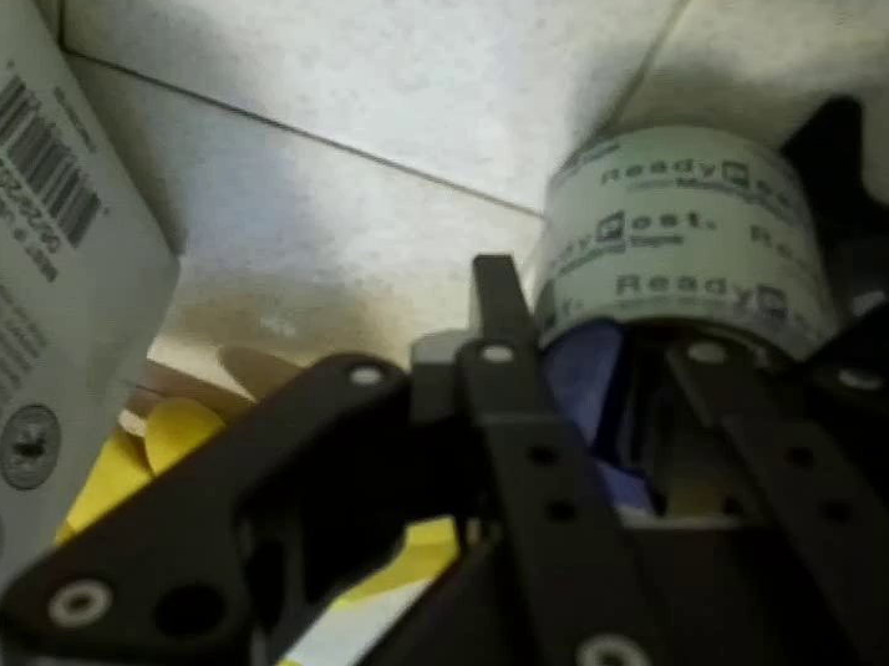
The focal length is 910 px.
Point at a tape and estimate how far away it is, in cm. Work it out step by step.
Position in the image: (680, 223)
Endpoints: (542, 230), (818, 246)
Span in the image = sqrt((818 - 542)**2 + (246 - 230)**2) = 276 px
Actual span ~ 4.7 cm
Distance = focal length * actual span / span in the image = 910 * 4.7 / 276 = 15.5 cm
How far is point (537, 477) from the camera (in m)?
0.094
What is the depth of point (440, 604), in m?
0.086
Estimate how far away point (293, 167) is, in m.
0.196
